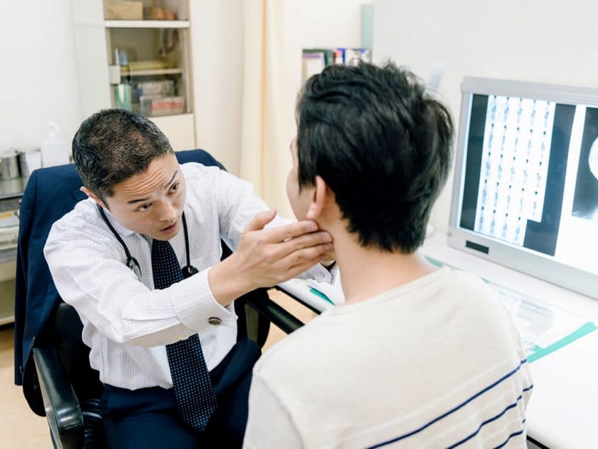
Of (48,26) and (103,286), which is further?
(48,26)

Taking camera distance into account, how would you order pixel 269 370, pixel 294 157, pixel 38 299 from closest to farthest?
pixel 269 370 → pixel 294 157 → pixel 38 299

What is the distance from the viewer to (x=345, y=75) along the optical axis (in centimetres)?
79

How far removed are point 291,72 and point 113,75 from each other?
112 centimetres

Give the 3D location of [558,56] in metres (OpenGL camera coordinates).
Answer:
(0.79, 0.51, -1.59)

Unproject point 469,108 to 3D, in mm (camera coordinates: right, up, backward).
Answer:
(536, 363, -1641)

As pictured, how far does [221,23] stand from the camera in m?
3.17

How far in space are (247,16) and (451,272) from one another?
105 inches

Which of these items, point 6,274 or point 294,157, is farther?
point 6,274

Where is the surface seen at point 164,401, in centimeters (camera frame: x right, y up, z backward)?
(-34, -44, -133)

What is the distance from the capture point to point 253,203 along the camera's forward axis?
148 centimetres

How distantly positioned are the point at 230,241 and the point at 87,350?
490 mm

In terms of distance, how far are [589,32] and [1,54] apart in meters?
2.62

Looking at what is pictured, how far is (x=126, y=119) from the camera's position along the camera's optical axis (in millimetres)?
1215

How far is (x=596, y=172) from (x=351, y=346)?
1038 mm

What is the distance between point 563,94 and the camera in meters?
1.40

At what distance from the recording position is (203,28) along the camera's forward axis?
311 cm

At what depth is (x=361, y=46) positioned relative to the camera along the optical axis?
3.93 metres

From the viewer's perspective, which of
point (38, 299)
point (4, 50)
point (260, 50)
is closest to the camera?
point (38, 299)

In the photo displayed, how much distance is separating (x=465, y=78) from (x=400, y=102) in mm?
980

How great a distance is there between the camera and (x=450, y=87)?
1913 millimetres

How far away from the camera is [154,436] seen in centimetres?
125

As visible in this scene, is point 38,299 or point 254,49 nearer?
point 38,299
